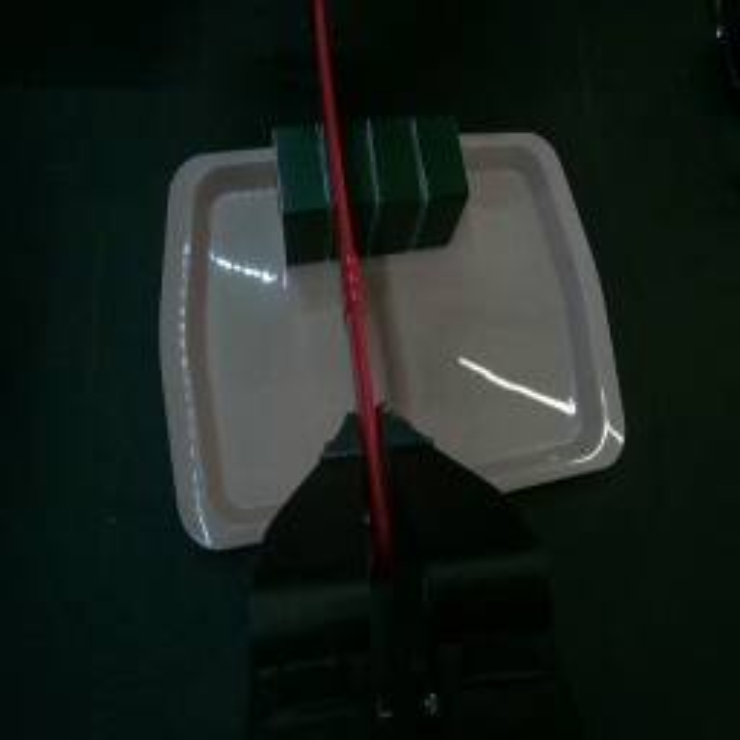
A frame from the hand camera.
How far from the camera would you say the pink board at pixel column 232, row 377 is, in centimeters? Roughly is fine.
Approx. 23 cm.
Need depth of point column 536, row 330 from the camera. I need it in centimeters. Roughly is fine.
Approx. 26 cm.
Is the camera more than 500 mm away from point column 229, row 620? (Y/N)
N.
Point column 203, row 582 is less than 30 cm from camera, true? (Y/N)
Y.
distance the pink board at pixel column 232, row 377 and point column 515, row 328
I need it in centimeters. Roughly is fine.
Approx. 16 cm.
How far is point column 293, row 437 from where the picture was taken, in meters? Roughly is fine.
Approx. 0.23 m.
